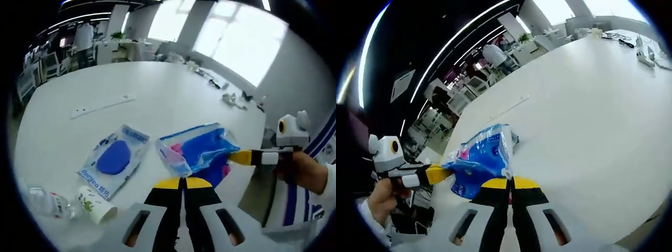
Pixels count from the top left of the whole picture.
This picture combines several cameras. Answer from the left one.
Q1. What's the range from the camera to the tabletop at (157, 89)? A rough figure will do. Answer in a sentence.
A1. Relative to the camera, the tabletop at (157, 89) sits at a depth of 57 cm.

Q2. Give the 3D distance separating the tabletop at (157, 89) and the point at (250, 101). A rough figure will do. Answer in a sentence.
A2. The vector from the tabletop at (157, 89) to the point at (250, 101) has a length of 126 cm.

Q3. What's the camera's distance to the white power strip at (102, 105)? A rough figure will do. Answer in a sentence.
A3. In this image, the depth of the white power strip at (102, 105) is roughly 37 cm.

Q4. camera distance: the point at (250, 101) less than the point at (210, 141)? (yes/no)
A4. no

